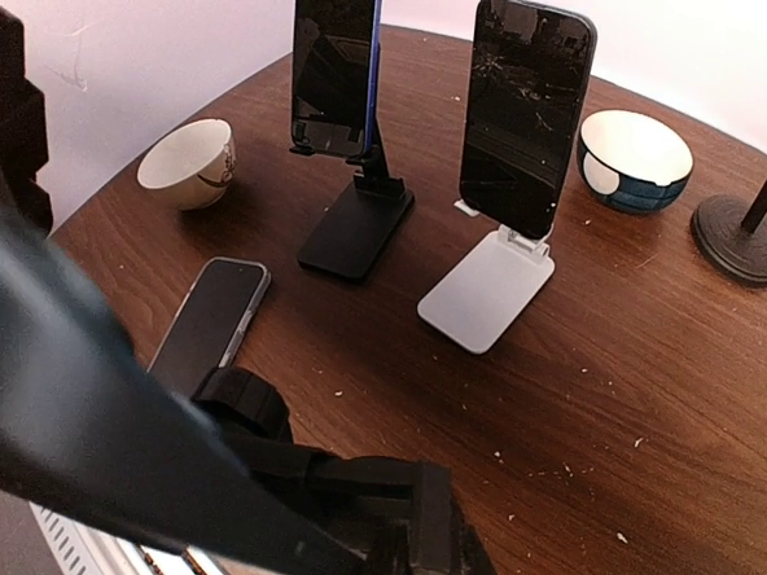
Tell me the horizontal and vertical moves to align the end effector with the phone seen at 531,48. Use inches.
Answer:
2.2 inches to the right, then 5.2 inches up
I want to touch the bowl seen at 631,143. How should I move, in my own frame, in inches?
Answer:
8.2 inches to the right, then 3.3 inches up, then 14.1 inches forward
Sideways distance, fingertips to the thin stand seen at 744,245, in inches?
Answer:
11.9 inches to the right
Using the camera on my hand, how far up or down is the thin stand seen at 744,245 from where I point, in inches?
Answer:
0.3 inches up
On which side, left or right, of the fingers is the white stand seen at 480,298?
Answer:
right
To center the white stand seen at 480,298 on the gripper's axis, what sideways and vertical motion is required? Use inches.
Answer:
1.7 inches to the right, then 1.7 inches down
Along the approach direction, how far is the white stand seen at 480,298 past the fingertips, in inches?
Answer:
around 10.0 inches
